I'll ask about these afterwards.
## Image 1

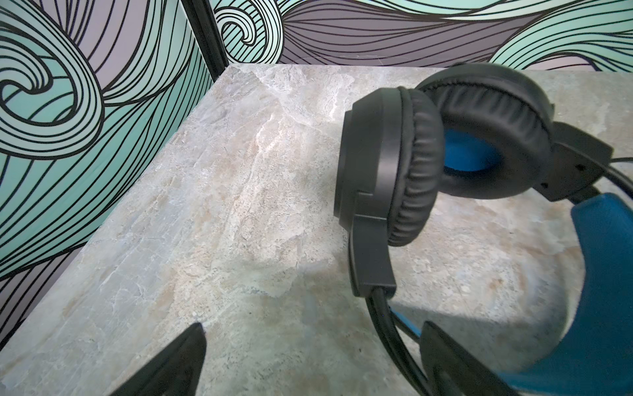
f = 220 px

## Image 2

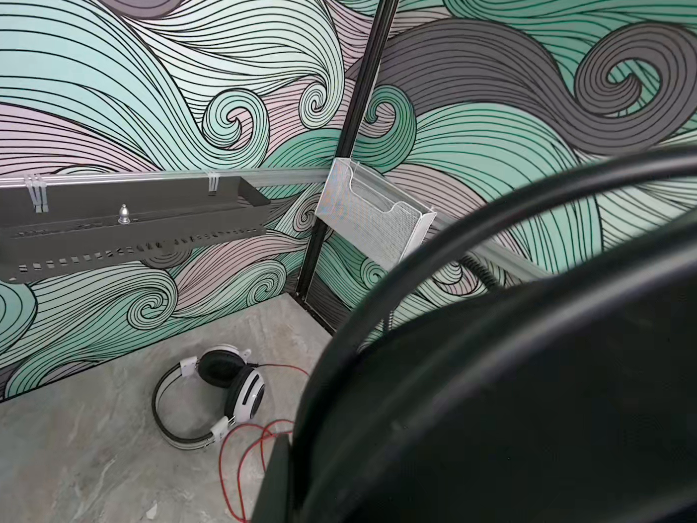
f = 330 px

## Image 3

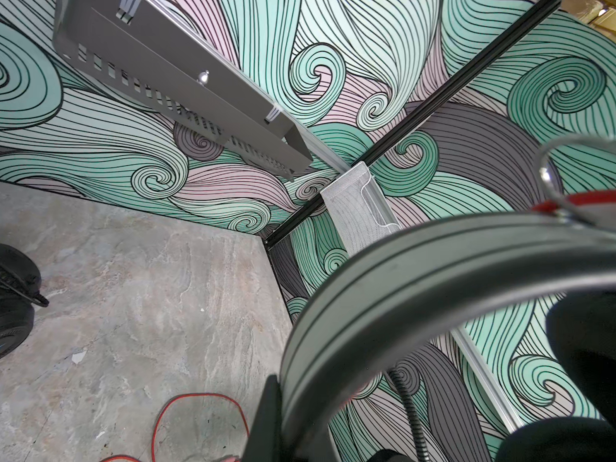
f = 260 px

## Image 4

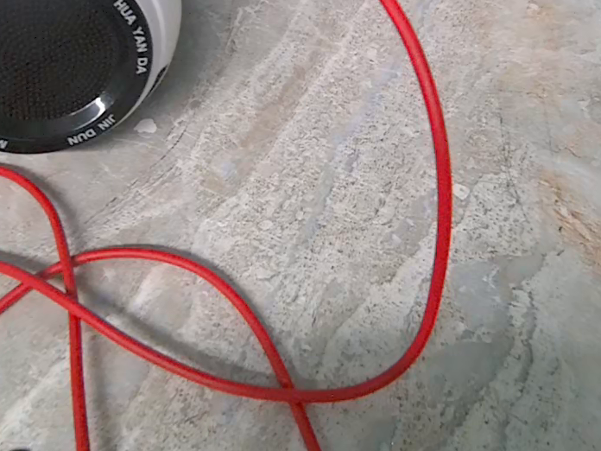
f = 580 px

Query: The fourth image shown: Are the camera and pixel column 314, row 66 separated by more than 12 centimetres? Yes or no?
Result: Yes
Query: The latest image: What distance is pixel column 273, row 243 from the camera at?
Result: 20.0 centimetres
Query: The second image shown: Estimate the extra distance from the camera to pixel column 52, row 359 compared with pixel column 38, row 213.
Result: 16.1 centimetres
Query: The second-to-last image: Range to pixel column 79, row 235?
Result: 47.1 centimetres
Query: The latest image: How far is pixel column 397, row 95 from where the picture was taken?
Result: 23.1 centimetres
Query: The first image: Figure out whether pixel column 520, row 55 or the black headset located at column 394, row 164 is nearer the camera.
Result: The black headset located at column 394, row 164
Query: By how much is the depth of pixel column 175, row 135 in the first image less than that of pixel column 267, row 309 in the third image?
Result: 48.7 centimetres
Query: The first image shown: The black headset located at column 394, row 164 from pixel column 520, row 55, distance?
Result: 38.7 centimetres
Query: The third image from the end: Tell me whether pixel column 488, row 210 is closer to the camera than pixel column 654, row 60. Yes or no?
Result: Yes
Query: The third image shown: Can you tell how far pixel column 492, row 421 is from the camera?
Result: 60.2 centimetres
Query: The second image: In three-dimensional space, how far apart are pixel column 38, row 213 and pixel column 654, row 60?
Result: 91.2 centimetres
